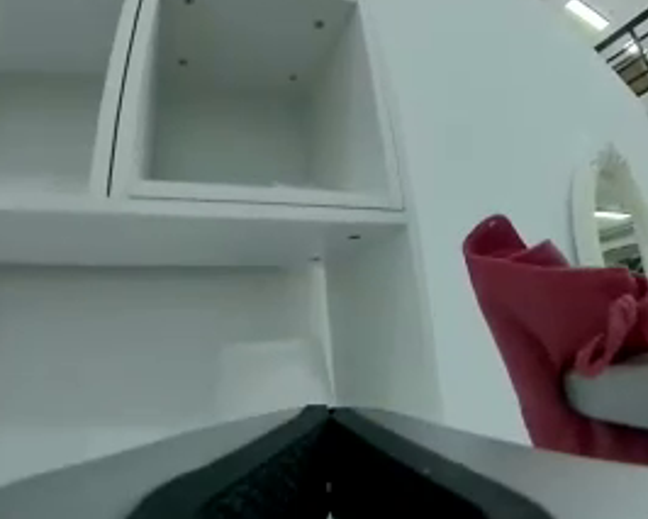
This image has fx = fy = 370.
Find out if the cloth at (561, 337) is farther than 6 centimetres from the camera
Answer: Yep
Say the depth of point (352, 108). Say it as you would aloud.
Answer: Forty-five centimetres
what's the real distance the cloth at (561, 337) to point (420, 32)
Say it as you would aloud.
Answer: Ninety centimetres
